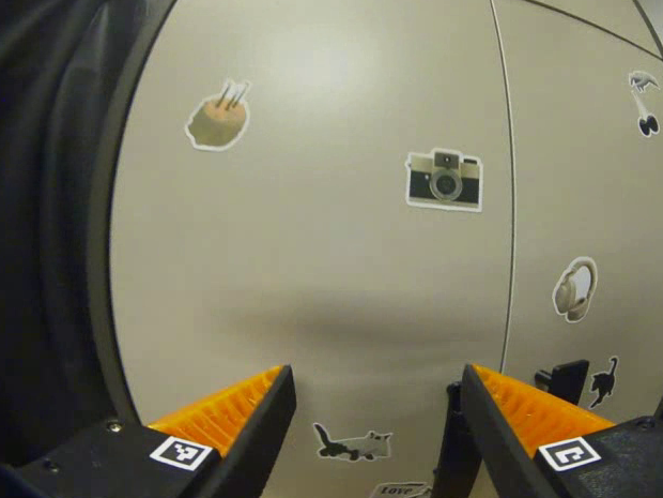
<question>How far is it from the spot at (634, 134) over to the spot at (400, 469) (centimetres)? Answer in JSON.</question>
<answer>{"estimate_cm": 34.4}</answer>
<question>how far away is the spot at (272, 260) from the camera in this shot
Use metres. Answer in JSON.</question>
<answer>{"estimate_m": 0.175}</answer>
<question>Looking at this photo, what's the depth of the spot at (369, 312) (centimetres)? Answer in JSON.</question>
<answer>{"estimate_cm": 17.8}</answer>
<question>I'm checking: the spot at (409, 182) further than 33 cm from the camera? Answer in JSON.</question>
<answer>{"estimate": false}</answer>
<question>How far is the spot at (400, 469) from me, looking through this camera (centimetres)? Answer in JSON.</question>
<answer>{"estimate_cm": 18.5}</answer>
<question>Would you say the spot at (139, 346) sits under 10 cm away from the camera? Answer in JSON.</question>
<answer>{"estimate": false}</answer>
